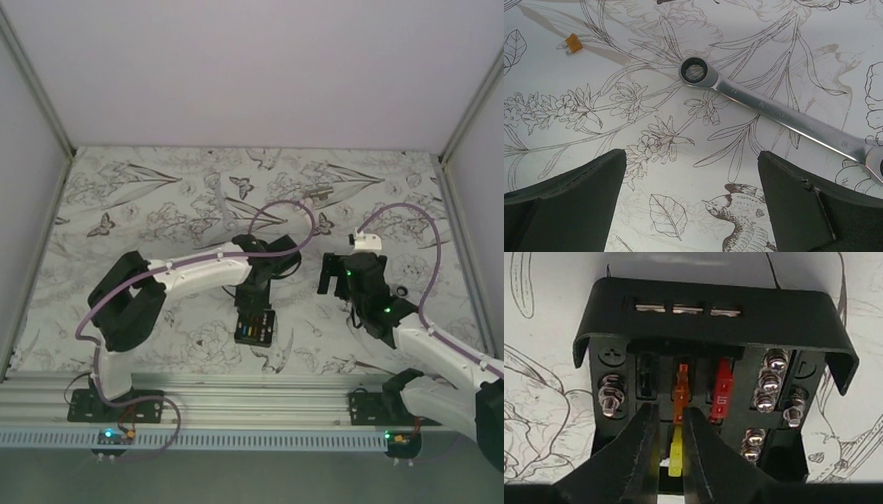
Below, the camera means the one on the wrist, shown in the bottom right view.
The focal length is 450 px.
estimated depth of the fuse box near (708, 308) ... 146 mm.
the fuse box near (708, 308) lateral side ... Right.
